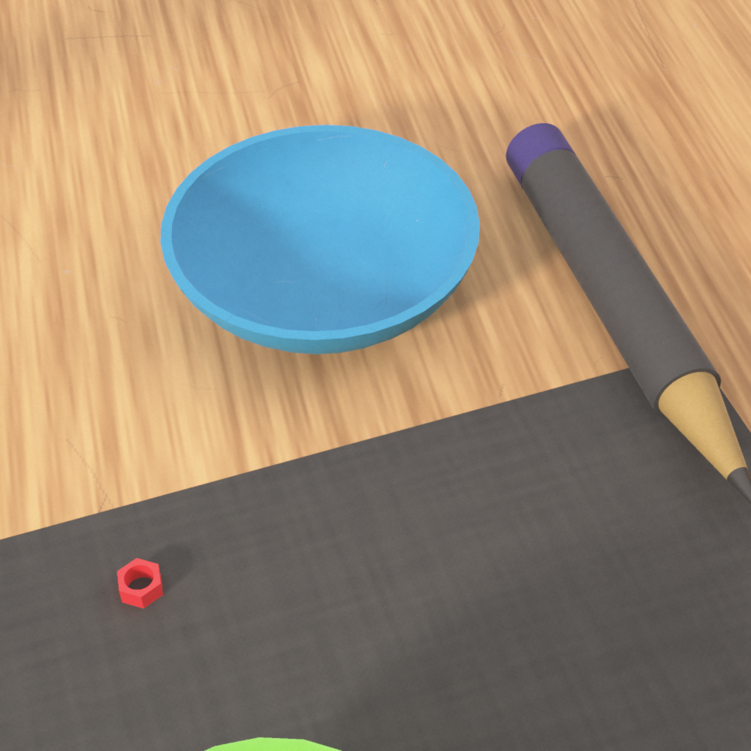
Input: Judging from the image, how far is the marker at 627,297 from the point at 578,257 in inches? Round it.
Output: About 1 inch
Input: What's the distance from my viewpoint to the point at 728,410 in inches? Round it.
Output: About 14 inches
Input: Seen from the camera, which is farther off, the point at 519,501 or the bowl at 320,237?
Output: The bowl at 320,237
